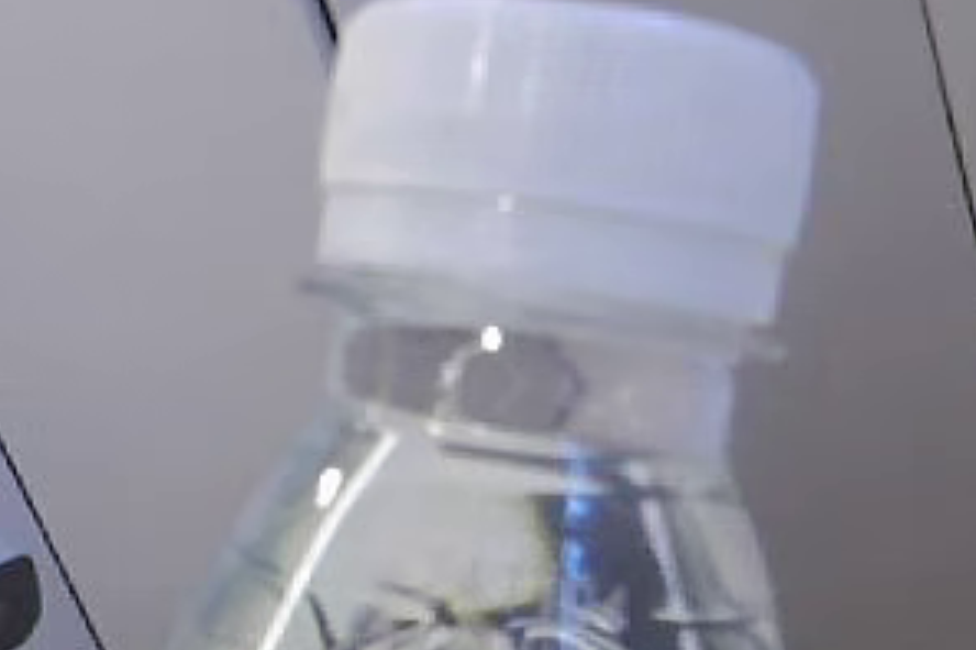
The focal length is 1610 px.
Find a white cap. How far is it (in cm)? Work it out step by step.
Position in the image: (532, 150)
Opposite edges: (326, 118), (806, 186)
Apparent span = sqrt((806 - 326)^2 + (186 - 118)^2) = 485 px
Actual span: about 3.1 cm
Depth = focal length * actual span / apparent span = 1610 * 3.1 / 485 = 10.3 cm
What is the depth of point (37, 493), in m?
1.365
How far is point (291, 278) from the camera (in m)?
1.264
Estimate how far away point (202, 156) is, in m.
1.234
